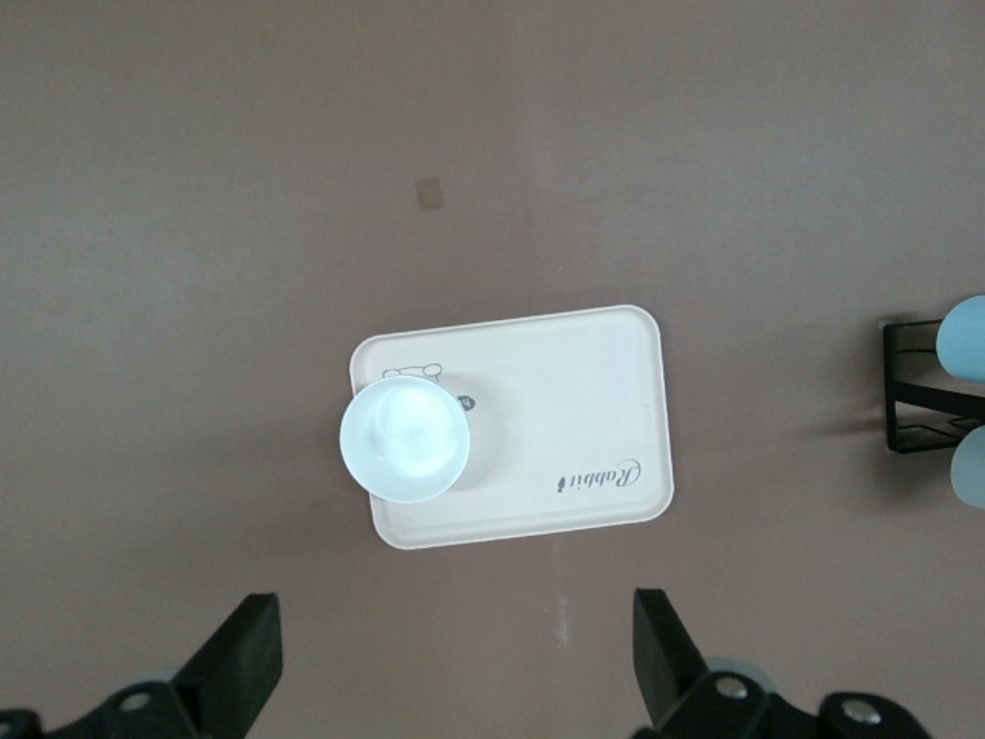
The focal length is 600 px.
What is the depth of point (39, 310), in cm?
58.7
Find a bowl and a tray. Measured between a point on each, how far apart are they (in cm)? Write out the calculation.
Bowl: at (404, 441), depth ≈ 58.5 cm
Tray: at (585, 385), depth ≈ 59.3 cm
Gap in the image plane ≈ 18.7 cm
Depth gap = 59.3 - 58.5 = 0.8 cm
Straight-line distance = sqrt(gap in the image plane^2 + depth gap^2) = sqrt(18.7^2 + 0.8^2) = 18.7 cm
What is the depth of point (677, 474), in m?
0.606
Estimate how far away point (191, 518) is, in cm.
61.2
